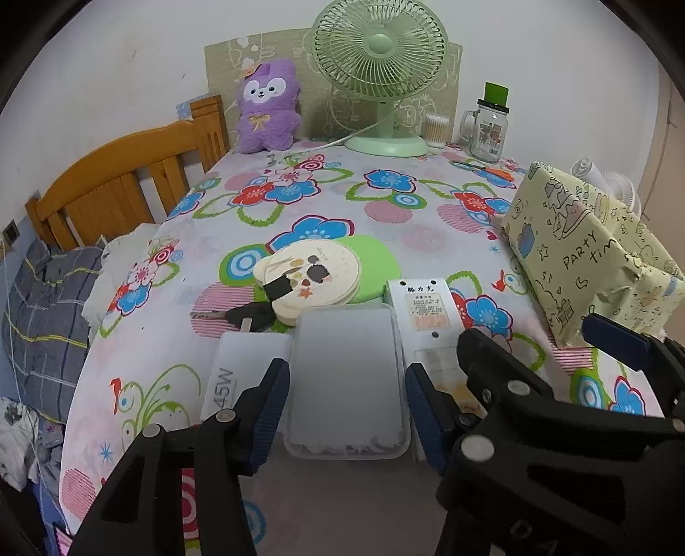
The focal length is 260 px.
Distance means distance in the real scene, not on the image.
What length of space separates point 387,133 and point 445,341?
18.13 inches

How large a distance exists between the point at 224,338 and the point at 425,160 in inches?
17.69

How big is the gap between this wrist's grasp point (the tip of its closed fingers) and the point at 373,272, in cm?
9.6

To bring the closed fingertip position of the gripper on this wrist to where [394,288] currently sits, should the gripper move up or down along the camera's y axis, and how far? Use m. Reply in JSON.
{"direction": "up", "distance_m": 0.042}

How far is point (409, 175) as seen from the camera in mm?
363

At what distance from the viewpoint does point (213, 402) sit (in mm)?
115

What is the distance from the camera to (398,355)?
125 millimetres

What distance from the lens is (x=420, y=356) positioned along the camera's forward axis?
0.141 meters

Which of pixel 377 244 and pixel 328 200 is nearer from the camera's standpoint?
pixel 377 244

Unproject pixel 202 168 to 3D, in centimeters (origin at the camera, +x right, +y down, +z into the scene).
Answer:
(-36.5, -33.3, 54.1)

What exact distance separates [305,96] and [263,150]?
0.169m

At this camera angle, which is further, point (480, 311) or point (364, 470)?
point (480, 311)

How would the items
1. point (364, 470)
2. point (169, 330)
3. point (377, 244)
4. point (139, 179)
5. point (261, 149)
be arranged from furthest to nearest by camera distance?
1. point (139, 179)
2. point (261, 149)
3. point (377, 244)
4. point (169, 330)
5. point (364, 470)

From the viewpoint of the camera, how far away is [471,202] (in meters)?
0.313

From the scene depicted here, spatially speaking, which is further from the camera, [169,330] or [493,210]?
[493,210]

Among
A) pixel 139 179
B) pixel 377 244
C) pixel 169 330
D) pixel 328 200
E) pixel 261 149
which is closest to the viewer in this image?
pixel 169 330

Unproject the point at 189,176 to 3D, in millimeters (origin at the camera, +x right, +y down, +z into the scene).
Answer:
(-412, -324, 554)

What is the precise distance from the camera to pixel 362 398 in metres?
0.111

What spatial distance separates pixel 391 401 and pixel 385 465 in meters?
0.043

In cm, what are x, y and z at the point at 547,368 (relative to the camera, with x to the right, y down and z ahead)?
(15.1, 5.2, 14.9)

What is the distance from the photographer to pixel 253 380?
12.4cm

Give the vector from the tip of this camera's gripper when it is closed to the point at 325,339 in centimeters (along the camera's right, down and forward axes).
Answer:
(-1.0, -1.4, 0.1)

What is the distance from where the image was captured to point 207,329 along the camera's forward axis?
17.5cm

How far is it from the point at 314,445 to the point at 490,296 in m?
0.178

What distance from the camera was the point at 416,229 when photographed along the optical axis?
25.8cm

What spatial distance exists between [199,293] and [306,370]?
13.7 centimetres

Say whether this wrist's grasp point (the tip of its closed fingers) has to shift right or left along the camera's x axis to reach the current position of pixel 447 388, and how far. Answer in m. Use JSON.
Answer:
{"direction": "right", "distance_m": 0.054}
